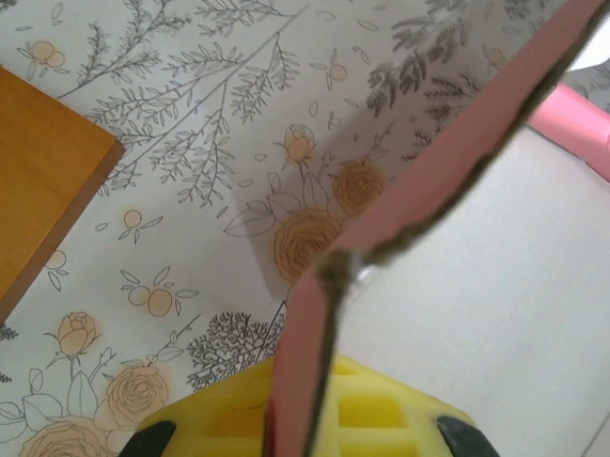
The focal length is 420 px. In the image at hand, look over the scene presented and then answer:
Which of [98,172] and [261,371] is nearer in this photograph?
[261,371]

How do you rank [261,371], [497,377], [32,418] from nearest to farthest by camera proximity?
[261,371] → [32,418] → [497,377]

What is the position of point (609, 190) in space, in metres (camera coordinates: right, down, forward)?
(0.178, -0.022, 0.243)

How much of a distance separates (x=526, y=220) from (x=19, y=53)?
0.905 ft

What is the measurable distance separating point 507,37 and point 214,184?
0.198 metres

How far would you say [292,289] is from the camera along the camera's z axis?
210 mm

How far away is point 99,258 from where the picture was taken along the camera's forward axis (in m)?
0.194

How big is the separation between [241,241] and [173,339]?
5.6cm

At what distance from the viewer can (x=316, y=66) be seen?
0.225m

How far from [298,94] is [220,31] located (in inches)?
2.08

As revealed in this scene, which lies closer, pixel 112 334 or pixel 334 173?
pixel 112 334

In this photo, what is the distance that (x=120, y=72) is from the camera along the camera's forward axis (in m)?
0.205

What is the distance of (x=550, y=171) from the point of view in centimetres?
23.8

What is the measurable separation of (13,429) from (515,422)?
0.237m

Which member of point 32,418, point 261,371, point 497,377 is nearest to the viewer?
point 261,371

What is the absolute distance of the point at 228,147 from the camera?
0.211 meters

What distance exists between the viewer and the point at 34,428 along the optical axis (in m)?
0.182

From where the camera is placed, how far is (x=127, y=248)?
19.7cm

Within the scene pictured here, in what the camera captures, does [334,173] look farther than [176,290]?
Yes

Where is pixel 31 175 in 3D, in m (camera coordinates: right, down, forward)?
(-0.118, -0.023, 0.176)

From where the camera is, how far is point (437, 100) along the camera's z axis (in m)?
0.236

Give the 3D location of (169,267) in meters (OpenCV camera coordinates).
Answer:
(-0.065, 0.019, 0.200)

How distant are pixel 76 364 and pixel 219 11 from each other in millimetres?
190
